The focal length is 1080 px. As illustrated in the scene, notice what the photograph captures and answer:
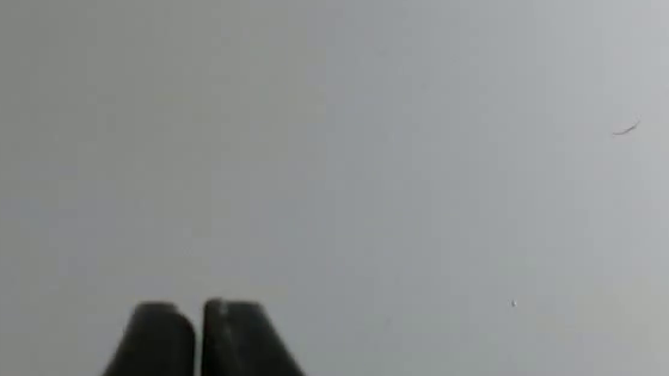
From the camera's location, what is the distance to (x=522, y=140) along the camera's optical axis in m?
0.437

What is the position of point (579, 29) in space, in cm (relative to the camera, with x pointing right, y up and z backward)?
(9.7, 6.4, -44.7)

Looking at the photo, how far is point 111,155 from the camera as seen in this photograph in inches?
15.65

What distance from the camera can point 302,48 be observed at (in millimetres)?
419

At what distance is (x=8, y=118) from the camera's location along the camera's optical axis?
1.279 ft

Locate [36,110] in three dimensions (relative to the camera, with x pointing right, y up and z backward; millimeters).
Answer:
(-111, 29, -392)

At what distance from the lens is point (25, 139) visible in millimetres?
391

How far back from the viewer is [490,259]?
42.9 cm

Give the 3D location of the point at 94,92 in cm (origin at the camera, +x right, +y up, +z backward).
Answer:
(-9.0, 3.6, -39.8)

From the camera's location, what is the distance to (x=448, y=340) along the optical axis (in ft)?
1.383

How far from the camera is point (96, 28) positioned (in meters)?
0.400

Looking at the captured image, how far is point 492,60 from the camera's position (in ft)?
1.434
